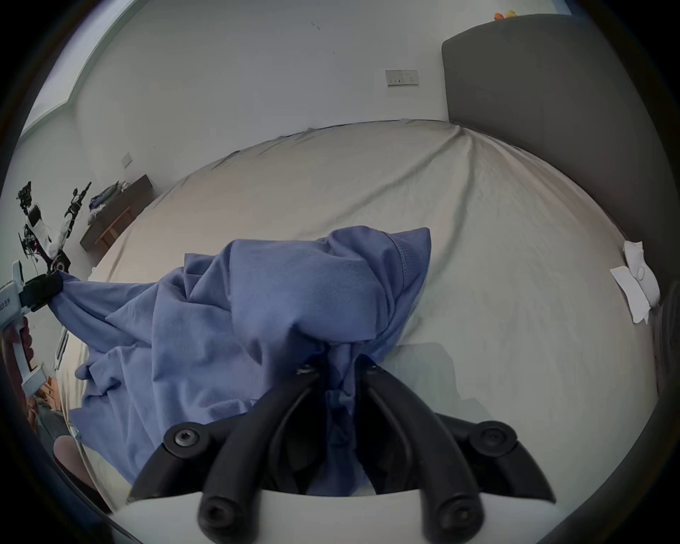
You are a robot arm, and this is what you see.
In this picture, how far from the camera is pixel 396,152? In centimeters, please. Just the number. 39.3
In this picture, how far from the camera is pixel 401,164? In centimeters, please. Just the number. 33.8
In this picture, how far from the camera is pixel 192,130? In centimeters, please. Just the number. 86.8
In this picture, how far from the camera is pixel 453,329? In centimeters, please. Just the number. 12.3
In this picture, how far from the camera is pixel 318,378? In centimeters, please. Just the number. 8.1
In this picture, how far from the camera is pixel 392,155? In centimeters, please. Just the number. 38.6
